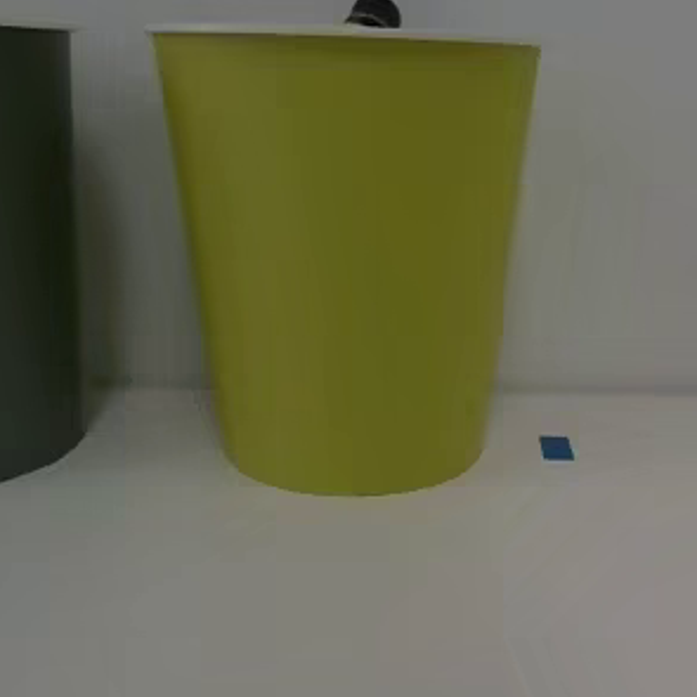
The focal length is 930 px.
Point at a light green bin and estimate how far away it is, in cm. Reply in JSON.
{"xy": [348, 242], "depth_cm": 43.9}
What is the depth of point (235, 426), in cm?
51.8
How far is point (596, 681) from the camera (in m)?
0.364
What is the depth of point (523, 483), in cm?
53.3
